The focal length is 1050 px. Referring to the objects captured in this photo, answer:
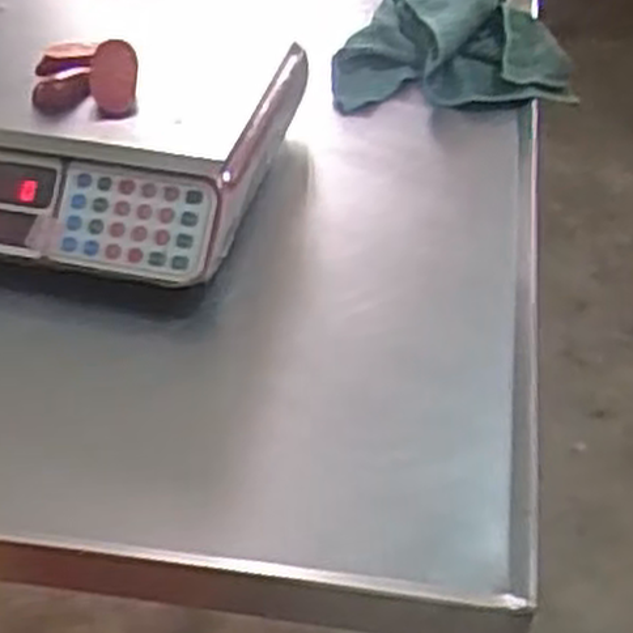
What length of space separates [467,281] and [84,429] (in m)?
0.33

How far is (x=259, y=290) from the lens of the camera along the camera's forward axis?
2.871 feet

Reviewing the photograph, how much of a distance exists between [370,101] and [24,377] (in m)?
0.46

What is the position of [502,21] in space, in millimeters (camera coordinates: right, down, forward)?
(189, -300, 1076)

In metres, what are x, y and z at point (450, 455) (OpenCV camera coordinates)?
(0.094, 0.098, 0.739)

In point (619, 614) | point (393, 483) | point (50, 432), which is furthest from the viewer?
point (619, 614)

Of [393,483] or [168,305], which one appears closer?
[393,483]

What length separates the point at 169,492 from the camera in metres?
0.75

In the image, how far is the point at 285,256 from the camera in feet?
2.95

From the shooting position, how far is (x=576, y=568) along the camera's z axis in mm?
1586

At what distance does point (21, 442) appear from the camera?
31.33 inches

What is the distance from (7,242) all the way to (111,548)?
0.30 metres

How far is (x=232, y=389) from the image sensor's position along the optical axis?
0.81 m

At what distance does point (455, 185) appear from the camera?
3.103ft

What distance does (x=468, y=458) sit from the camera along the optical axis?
0.73 meters

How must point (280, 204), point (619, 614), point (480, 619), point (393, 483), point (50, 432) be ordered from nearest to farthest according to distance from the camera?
point (480, 619)
point (393, 483)
point (50, 432)
point (280, 204)
point (619, 614)

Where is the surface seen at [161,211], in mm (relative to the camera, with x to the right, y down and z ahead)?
(-125, -85, 839)

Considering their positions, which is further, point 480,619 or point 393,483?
point 393,483

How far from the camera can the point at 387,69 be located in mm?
1076

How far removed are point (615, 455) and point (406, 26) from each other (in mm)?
945

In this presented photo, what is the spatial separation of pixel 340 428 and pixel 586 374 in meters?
1.21

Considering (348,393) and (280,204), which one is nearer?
(348,393)

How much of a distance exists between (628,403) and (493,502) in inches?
47.61
